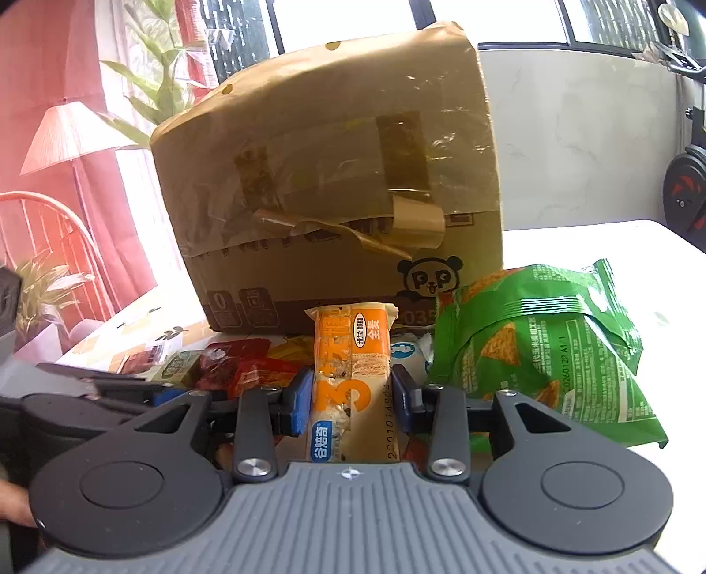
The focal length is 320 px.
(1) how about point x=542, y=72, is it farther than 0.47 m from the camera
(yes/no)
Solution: Yes.
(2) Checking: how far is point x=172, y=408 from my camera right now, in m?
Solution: 0.076 m.
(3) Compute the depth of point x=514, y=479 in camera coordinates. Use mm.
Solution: 49 mm.
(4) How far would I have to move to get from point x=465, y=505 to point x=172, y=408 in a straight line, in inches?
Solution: 2.9 in.
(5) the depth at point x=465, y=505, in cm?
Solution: 4.5 cm.
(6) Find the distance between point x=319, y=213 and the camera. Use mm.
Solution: 229 mm.
